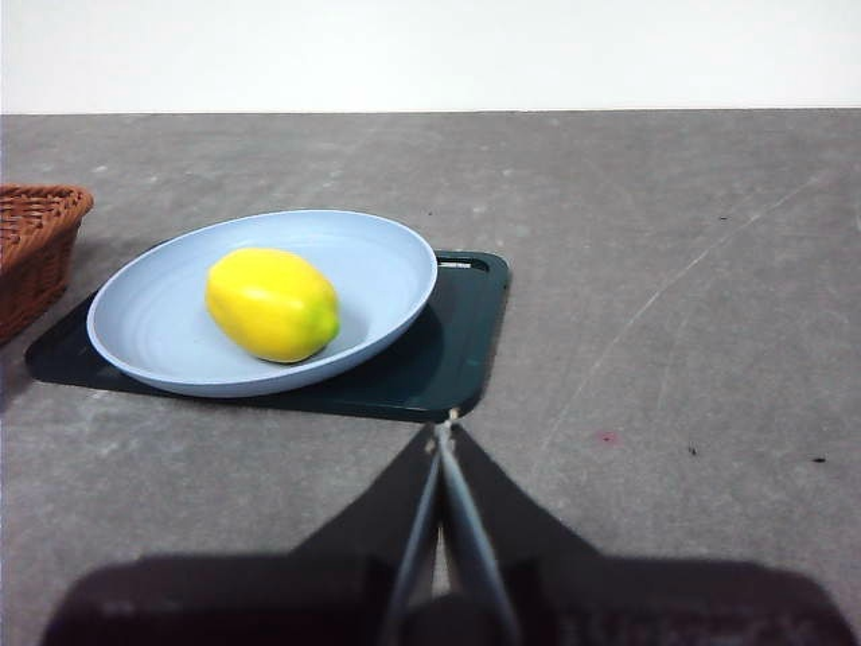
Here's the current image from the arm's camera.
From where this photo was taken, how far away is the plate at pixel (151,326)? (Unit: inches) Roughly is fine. The plate at pixel (151,326) appears at a camera distance of 14 inches.
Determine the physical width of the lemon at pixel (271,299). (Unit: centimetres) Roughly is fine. The physical width of the lemon at pixel (271,299) comes out to 7 centimetres.
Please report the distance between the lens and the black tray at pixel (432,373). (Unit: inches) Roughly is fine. Measured from the camera, the black tray at pixel (432,373) is 13 inches away.
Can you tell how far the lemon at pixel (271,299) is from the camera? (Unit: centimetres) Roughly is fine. The estimated depth of the lemon at pixel (271,299) from the camera is 31 centimetres.
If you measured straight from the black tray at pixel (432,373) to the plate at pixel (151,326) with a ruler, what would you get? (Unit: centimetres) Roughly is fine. The real-world distance between the black tray at pixel (432,373) and the plate at pixel (151,326) is approximately 18 centimetres.
